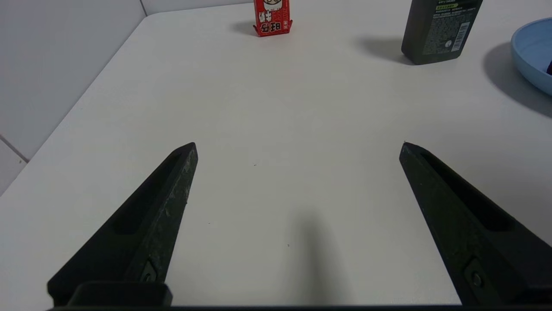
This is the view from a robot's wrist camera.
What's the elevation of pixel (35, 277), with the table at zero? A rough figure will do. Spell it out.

zero centimetres

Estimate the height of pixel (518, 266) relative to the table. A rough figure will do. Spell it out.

ten centimetres

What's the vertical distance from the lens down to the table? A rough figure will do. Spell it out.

seventeen centimetres

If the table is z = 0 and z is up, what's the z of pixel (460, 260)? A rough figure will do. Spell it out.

eight centimetres

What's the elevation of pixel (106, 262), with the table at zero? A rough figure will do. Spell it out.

eleven centimetres

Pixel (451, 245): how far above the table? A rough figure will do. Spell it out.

eight centimetres

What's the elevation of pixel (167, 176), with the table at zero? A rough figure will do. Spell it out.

ten centimetres

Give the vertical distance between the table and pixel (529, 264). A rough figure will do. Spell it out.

ten centimetres

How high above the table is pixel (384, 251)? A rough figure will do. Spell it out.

zero centimetres

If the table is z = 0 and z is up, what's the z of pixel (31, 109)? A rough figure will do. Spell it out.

three centimetres

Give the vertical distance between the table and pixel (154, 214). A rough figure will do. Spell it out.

ten centimetres

